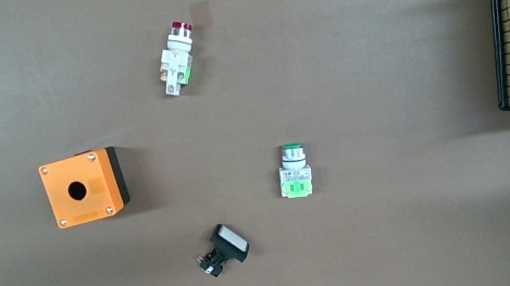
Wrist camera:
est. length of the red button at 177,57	8.5 centimeters
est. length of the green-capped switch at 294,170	6.5 centimeters
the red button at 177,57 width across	3.4 centimeters
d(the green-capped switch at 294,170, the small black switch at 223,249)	13.0 centimeters
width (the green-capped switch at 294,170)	3.7 centimeters
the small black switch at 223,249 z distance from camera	51.8 centimeters
